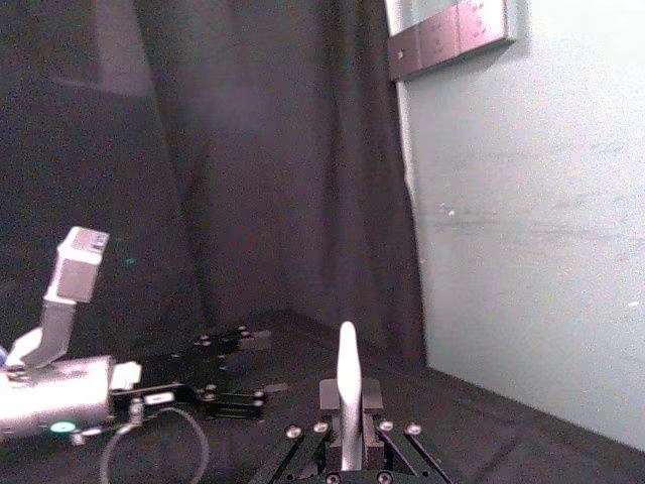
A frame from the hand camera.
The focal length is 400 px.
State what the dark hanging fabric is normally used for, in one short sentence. It is used to cover or screen off an area and block light.
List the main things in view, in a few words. Robot arm, gripper, slim white object, dark curtain, pale wall, wall-mounted panel, cable
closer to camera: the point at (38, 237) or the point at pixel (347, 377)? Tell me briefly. The point at pixel (347, 377), I think.
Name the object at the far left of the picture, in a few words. Another robot arm with a gripper
